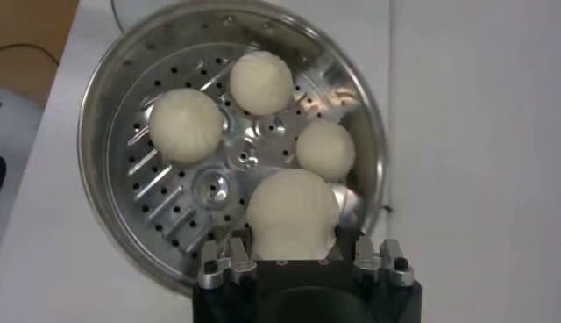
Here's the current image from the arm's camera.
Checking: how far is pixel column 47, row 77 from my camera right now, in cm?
108.9

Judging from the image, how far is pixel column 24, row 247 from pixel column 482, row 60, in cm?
72.0

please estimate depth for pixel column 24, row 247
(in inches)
14.7

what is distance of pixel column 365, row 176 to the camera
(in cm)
34.2

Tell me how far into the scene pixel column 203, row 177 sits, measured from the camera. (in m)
0.321

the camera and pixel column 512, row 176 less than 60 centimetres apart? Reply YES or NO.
YES.

